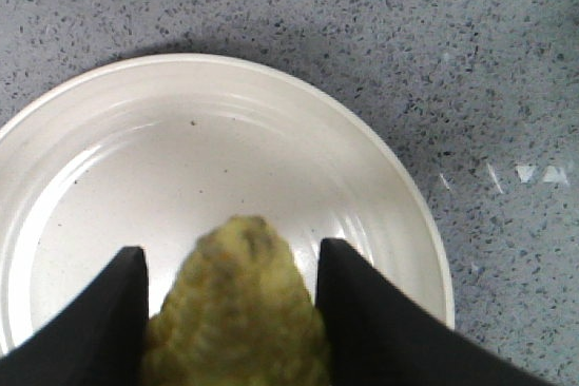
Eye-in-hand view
Would you say the cream plate is less than 50 millimetres from the gripper's fingertips? Answer in JSON. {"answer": false}
